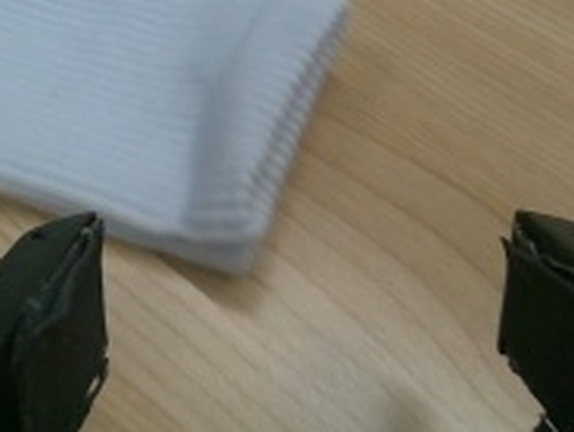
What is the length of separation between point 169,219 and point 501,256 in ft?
0.256

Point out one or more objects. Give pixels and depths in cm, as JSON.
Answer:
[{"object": "cuff", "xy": [57, 82], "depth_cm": 17.6}]

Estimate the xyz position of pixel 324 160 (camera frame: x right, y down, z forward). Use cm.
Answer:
(0.9, -1.4, 17.3)

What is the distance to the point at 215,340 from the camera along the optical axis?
0.149 meters

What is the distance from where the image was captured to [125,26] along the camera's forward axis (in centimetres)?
18.4

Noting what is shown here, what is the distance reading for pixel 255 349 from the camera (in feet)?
0.488

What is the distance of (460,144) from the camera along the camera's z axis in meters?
0.175

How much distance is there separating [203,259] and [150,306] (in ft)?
0.053

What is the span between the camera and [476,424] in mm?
142

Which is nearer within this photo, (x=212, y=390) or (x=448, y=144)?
(x=212, y=390)

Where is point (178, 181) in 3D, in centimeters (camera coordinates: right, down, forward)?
(-2.6, -0.8, 16.0)

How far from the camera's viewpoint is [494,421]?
0.467 feet

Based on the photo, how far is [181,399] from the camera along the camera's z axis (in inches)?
5.63

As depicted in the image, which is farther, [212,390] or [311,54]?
[311,54]

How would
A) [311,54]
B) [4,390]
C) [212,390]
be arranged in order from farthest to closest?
[311,54], [212,390], [4,390]

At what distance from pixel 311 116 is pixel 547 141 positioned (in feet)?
0.199

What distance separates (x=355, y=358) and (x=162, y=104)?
8.0cm

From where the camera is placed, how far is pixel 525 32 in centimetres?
19.4
